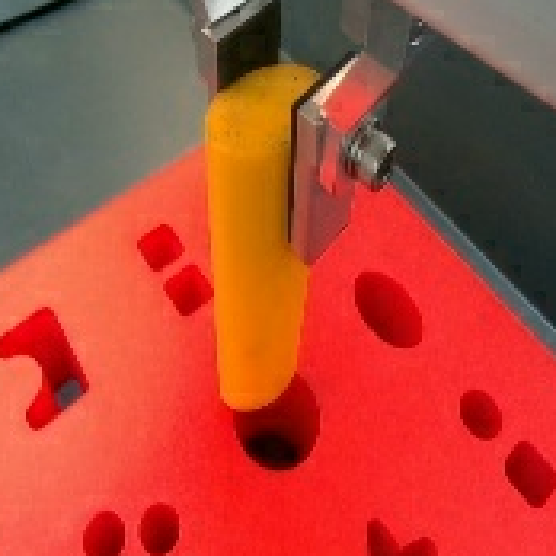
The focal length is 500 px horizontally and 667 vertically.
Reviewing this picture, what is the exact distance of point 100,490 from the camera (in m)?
0.185

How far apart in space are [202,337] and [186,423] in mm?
32

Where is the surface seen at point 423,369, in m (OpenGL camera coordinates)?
(0.064, -0.030, -0.224)

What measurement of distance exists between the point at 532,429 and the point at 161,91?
29.9cm

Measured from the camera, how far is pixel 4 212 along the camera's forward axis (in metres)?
0.310

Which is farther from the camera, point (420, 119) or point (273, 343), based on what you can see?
point (420, 119)

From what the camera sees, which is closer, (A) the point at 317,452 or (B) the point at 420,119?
(A) the point at 317,452

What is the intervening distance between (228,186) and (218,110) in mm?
15

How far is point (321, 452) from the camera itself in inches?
7.92

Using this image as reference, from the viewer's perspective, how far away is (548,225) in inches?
11.44

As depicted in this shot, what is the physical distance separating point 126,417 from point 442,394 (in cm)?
13.5

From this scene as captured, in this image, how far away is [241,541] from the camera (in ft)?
0.597

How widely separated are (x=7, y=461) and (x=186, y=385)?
0.072 meters

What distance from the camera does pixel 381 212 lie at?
267 mm

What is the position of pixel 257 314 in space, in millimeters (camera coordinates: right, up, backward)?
(-7, -9, -159)

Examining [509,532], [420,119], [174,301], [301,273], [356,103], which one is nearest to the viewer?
[356,103]

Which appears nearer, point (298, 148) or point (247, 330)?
point (298, 148)

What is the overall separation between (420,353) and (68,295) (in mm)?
162

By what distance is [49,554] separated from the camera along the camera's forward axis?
0.567ft

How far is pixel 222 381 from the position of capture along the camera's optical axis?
0.626 feet

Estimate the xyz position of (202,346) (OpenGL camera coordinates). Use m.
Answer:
(-0.033, -0.023, -0.219)

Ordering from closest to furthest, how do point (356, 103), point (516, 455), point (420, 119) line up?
point (356, 103) < point (516, 455) < point (420, 119)

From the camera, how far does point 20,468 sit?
0.186 m
